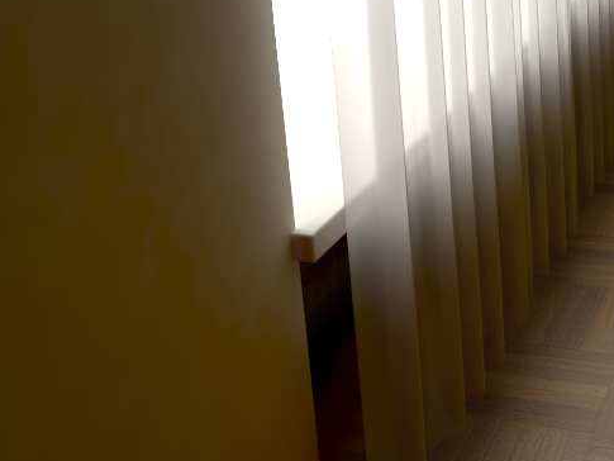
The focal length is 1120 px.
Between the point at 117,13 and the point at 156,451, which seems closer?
the point at 117,13

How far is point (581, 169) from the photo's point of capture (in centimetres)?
262

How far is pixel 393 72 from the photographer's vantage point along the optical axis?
143cm

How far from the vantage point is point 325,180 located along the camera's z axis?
1.63 metres

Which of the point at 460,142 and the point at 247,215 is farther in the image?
the point at 460,142

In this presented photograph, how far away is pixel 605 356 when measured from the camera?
80.3 inches

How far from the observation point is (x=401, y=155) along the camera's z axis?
1473 mm

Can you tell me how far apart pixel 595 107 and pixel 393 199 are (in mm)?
1328

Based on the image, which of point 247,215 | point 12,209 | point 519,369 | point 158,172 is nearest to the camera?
point 12,209

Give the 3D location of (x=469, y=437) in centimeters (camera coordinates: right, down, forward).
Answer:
(26, 33, 186)

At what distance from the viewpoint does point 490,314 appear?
1.94m

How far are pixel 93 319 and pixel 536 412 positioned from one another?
39.9 inches

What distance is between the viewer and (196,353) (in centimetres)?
128

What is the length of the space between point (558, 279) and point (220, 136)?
1.25 meters

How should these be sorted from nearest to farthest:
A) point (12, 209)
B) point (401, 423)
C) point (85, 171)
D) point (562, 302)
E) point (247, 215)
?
point (12, 209), point (85, 171), point (247, 215), point (401, 423), point (562, 302)

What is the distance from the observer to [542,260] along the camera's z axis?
89.1 inches

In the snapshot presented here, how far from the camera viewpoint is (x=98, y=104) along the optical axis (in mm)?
1073

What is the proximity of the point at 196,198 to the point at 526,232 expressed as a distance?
1067mm

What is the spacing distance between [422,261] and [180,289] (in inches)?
20.1

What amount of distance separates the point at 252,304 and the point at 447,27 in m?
0.56

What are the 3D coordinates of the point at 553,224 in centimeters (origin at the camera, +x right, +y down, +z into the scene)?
(52, -1, 233)

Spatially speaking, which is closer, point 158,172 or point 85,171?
point 85,171

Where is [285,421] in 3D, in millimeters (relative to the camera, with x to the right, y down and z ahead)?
(-26, 242, 1496)
